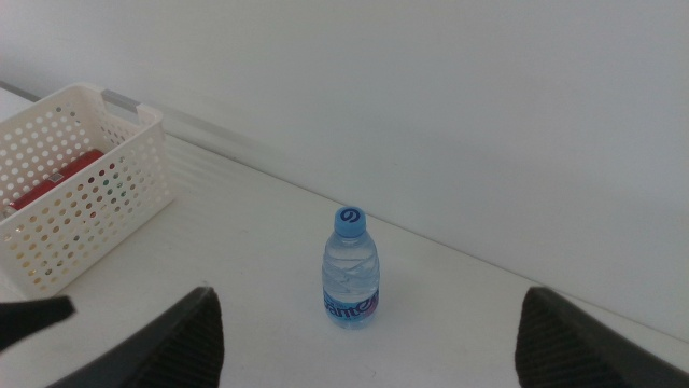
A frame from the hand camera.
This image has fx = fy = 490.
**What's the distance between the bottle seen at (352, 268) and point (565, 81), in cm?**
27.1cm

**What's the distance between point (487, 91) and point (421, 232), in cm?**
25.2cm

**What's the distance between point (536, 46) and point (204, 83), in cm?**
47.0cm

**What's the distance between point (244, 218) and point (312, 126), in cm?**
16.4cm

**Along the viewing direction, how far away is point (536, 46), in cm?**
44.1cm

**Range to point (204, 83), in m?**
0.717m

